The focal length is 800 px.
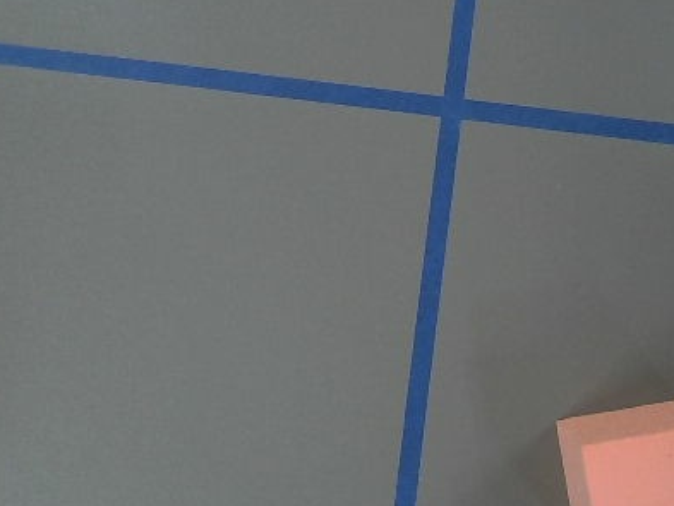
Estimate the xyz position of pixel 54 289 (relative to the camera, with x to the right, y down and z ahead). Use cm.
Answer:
(-13.4, 1.7, 39.6)

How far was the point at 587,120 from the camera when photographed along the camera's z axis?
1.227 feet

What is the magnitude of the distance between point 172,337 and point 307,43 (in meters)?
0.15

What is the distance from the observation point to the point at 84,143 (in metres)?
0.40

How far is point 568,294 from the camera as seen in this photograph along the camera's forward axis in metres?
0.37

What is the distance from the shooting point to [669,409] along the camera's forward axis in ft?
1.13

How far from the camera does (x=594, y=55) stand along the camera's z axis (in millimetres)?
374

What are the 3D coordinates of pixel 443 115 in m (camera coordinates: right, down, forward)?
(0.051, -0.066, 0.381)

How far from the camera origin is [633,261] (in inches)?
14.54

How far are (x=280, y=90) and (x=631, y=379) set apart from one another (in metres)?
0.22

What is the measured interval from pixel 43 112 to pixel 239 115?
94mm

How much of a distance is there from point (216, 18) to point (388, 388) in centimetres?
19.7

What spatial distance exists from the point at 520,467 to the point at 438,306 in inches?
3.39

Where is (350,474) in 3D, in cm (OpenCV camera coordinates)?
(0.7, 10.5, 38.0)

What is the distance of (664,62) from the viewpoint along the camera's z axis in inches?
14.60

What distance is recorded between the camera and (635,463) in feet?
1.01

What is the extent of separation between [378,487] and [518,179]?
6.38 inches

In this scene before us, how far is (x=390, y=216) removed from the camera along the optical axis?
15.03 inches
